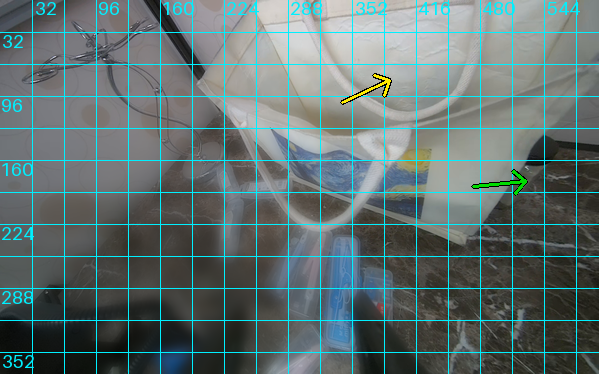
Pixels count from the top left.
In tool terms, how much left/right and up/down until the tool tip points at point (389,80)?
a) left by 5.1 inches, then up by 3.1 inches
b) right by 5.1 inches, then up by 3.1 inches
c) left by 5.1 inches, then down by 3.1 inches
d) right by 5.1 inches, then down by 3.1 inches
b) right by 5.1 inches, then up by 3.1 inches
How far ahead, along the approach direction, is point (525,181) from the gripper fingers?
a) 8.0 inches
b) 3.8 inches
a) 8.0 inches
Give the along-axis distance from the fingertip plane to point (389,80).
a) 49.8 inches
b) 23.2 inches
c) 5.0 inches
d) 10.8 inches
d) 10.8 inches
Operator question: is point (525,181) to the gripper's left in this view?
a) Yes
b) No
b) No
